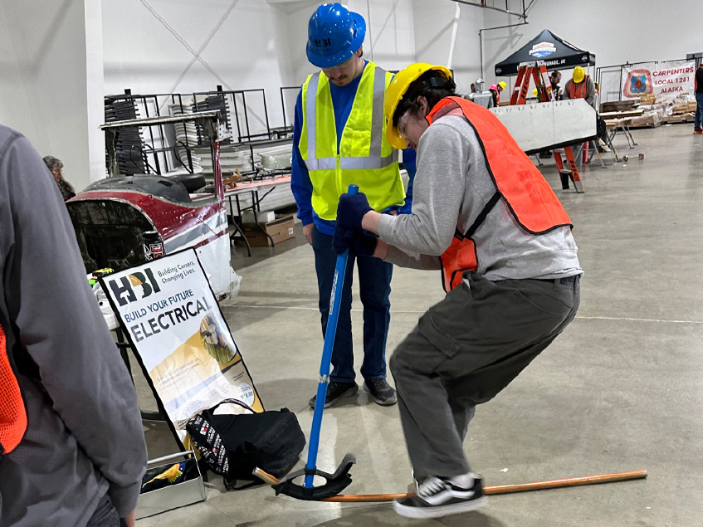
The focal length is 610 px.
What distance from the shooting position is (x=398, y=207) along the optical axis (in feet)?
11.1

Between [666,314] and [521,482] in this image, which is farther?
[666,314]

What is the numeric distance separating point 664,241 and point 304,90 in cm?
472

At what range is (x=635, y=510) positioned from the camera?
2433 mm

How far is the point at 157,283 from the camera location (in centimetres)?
315

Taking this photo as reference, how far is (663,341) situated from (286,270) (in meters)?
4.06

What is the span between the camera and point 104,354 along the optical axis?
1024 millimetres

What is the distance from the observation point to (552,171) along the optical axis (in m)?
12.9

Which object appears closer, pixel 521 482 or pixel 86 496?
pixel 86 496

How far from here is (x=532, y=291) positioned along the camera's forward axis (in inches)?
79.8

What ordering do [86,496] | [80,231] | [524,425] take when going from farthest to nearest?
1. [80,231]
2. [524,425]
3. [86,496]

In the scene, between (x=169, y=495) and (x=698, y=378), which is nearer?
(x=169, y=495)

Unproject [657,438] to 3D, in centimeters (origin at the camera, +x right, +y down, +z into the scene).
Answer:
(148, 85, 294)

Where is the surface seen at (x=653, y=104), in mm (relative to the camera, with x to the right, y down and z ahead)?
(10300, -5405, 20760)

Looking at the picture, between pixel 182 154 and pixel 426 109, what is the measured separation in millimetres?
8563

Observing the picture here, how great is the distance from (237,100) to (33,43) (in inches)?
204

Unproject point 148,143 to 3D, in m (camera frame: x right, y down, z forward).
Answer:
(-3.30, -1.96, 9.93)

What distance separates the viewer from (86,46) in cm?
699

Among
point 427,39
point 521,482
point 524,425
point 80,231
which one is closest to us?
point 521,482

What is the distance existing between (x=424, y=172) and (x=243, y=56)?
11341mm

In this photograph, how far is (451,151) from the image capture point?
1999 mm

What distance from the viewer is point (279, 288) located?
6.22 m

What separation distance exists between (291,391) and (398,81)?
7.32 feet
